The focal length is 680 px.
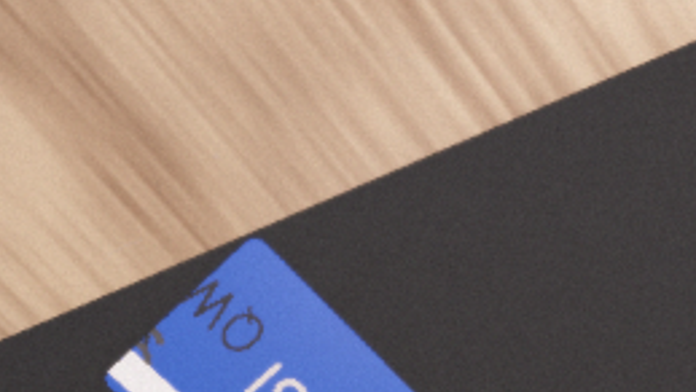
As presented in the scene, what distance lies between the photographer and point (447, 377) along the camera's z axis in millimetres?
167

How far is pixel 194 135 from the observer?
0.159 meters

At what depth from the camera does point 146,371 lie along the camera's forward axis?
16.4 centimetres

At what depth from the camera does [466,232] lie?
0.161 m

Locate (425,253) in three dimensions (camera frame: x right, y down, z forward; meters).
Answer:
(0.019, 0.014, 0.162)

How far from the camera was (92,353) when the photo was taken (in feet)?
0.538

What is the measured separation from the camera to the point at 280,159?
0.525 feet

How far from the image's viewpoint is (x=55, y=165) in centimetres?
15.9

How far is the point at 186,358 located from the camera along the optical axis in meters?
0.164

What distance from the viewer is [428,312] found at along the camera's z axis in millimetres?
164
